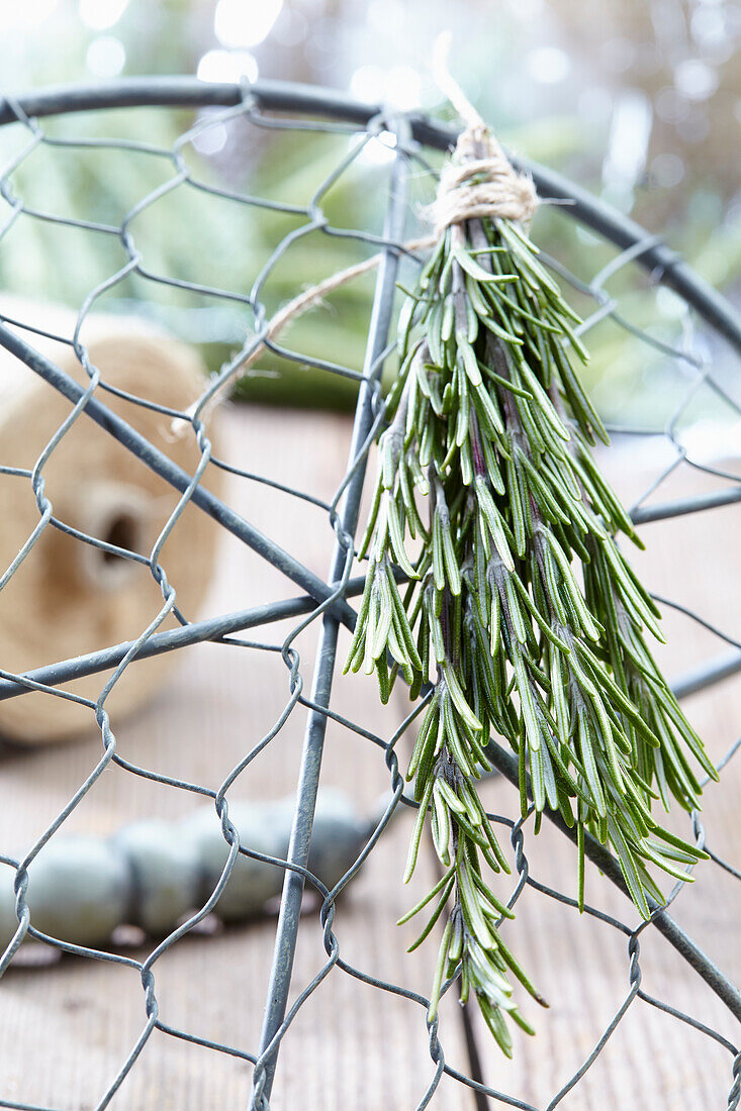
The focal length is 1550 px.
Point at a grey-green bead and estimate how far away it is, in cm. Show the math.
Location: (159, 874)
Edges: (150, 819), (169, 931)
Span in pixels = sqrt((169 - 150)**2 + (931 - 819)**2) = 114 px
Real span ~ 2.2 cm
Depth = focal length * real span / span in pixels = 1550 * 2.2 / 114 = 29.9 cm
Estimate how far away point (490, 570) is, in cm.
21.7
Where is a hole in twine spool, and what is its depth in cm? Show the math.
Location: (113, 529)
Edges: (108, 589), (116, 482)
Span in pixels = sqrt((116 - 108)**2 + (589 - 482)**2) = 107 px
Real span ~ 2.5 cm
Depth = focal length * real span / span in pixels = 1550 * 2.5 / 107 = 36.2 cm
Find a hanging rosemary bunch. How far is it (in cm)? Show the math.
Location: (513, 580)
Edges: (466, 133), (527, 1026)
Span in pixels = sqrt((527 - 466)**2 + (1026 - 133)**2) = 895 px
Real span ~ 12.8 cm
Depth = focal length * real span / span in pixels = 1550 * 12.8 / 895 = 22.2 cm
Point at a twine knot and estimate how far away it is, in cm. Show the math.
Location: (481, 185)
Edges: (440, 184), (534, 186)
Span in pixels = sqrt((534 - 440)**2 + (186 - 184)**2) = 94 px
Real span ~ 1.5 cm
Depth = focal length * real span / span in pixels = 1550 * 1.5 / 94 = 24.7 cm
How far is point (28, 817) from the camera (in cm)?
33.5
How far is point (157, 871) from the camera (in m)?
0.301
